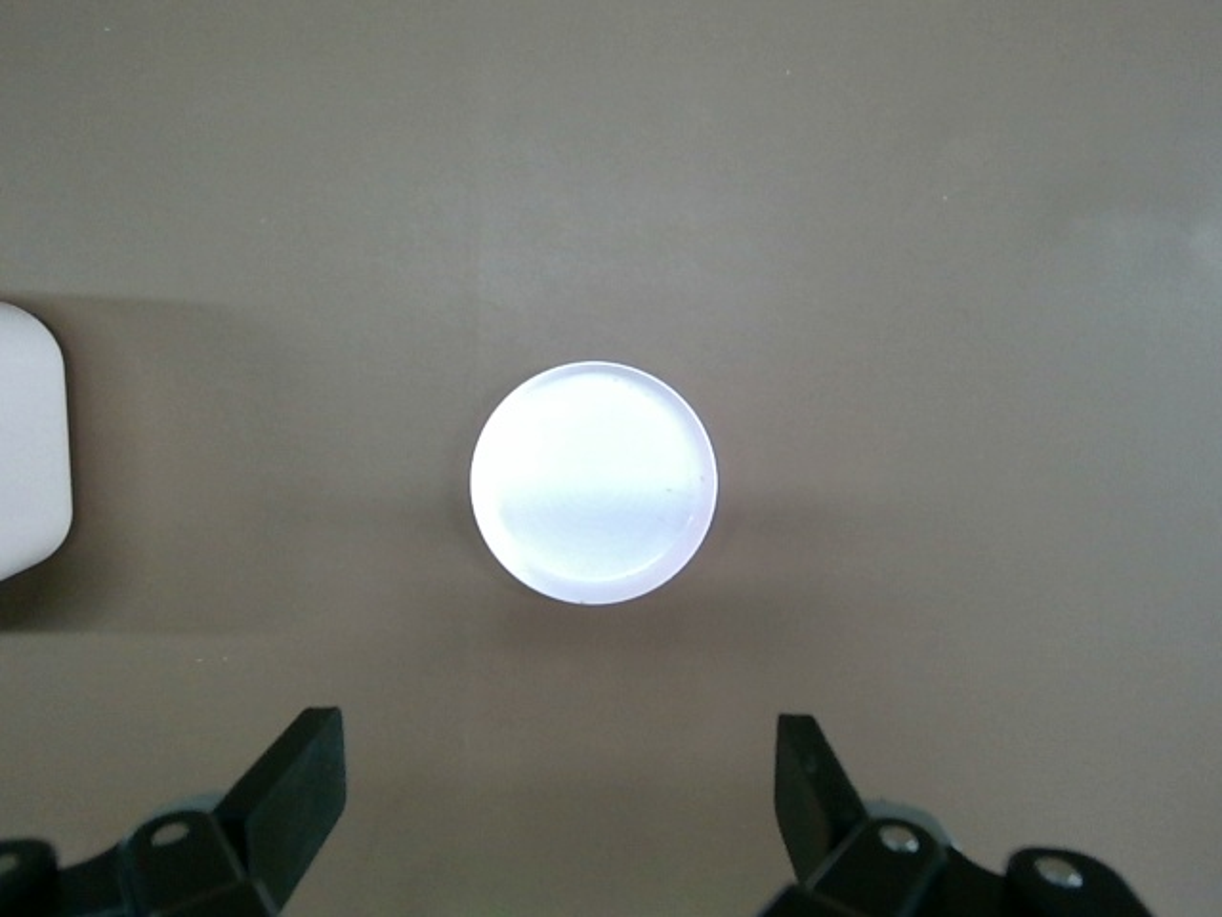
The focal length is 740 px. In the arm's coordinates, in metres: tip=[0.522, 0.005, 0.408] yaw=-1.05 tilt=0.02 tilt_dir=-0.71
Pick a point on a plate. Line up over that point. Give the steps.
Plate: at (592, 463)
Spot straight below the gripper: (586, 481)
Error right in the image ~ 0.005 m
Error up in the image ~ 0.013 m
Image right, in the arm's axes = (cos(yaw), sin(yaw)) = (cos(-1.05), sin(-1.05)) = (0.498, -0.867)
Image up, in the arm's axes = (-sin(yaw), cos(yaw)) = (0.867, 0.498)
Move = error right * image right + error up * image up = 0.005 * (0.498, -0.867) + 0.013 * (0.867, 0.498) = (0.014, 0.002) m
Target = tip + move = (0.522, 0.005) + (0.014, 0.002) = (0.536, 0.007) m
Length of the move = sqrt(0.014**2 + 0.002**2) = 0.014 m
Lined up before moving (within 0.02 m)? 0.014 < 0.02, so yes
